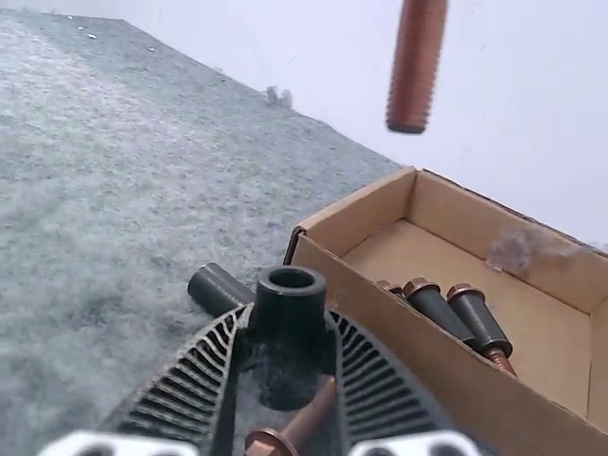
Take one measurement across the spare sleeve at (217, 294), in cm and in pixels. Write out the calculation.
Real size ≈ 1.8 cm
Endpoints: (205, 310), (232, 276)
Apparent size = sqrt((232 - 205)^2 + (310 - 276)^2) = 43 px
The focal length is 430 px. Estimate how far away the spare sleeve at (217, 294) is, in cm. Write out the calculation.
Distance from the camera = focal length * real size / apparent size = 430 * 1.8 / 43 = 18.0 cm
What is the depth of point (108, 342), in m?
0.161
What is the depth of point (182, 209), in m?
0.250
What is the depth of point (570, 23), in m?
0.333
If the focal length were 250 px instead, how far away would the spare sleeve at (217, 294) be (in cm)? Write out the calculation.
Distance from the camera = focal length * real size / apparent size = 250 * 1.8 / 43 = 10.5 cm
